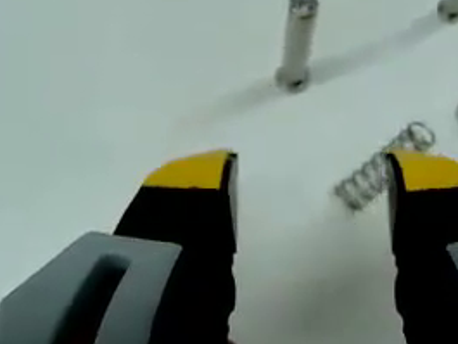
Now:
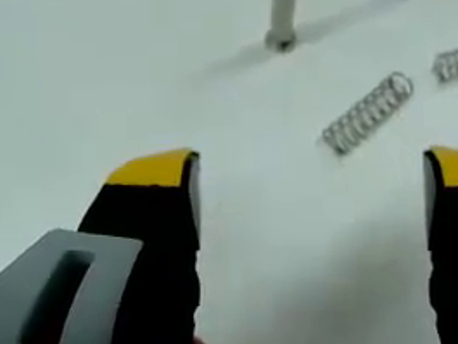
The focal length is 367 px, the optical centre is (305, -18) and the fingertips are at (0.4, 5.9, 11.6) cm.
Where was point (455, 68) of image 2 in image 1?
out of view
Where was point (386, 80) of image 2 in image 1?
[405, 131]
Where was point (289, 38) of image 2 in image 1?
[302, 78]
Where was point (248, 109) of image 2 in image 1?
[254, 155]
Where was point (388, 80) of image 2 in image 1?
[407, 131]
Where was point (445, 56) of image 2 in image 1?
out of view
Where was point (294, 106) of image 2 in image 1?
[306, 151]
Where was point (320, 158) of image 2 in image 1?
[332, 211]
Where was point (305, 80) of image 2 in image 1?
[318, 123]
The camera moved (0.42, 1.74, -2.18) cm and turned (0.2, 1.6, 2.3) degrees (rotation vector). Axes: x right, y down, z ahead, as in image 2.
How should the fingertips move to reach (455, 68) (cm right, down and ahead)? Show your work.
Match in image 1: out of view, so can't triangulate
Depth ≈ 19.5 cm
Right of the camera ≈ 8.6 cm
Down from the camera ≈ 4.9 cm
From the fingertips = (right, down, depth) - fingertips = (8.6, 4.9, 19.5) - (0.4, 5.9, 11.6) = (8.2, -1.0, 7.9) cm
Between the fingers? no
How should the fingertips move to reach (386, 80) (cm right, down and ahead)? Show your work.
Match in image 1: (405, 131)
Lens distortion: too large to triangulate
Depth ≈ 18.4 cm
Right of the camera ≈ 4.2 cm
Down from the camera ≈ 5.1 cm
From the fingertips = (right, down, depth) - fingertips = (4.2, 5.1, 18.4) - (0.4, 5.9, 11.6) = (3.8, -0.8, 6.8) cm
Between the fingers? no
